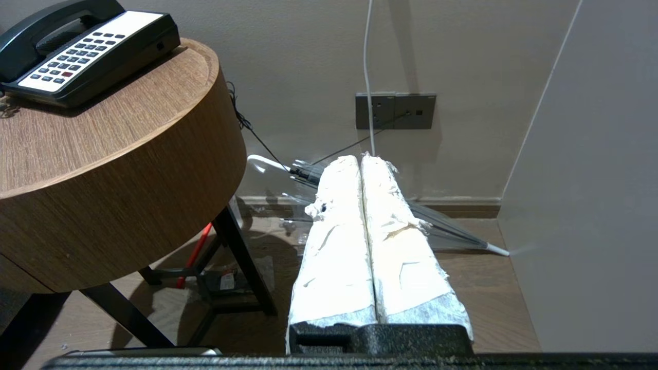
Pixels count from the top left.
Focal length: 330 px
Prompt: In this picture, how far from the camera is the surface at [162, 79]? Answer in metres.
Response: 0.454 metres.

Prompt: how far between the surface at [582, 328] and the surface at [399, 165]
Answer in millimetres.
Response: 505 millimetres.

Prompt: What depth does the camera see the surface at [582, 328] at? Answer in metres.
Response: 0.569 metres.

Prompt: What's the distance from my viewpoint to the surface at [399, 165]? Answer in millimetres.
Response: 877 millimetres.

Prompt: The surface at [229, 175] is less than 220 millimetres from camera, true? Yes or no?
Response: No.

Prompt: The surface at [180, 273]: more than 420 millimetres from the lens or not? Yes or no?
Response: Yes.

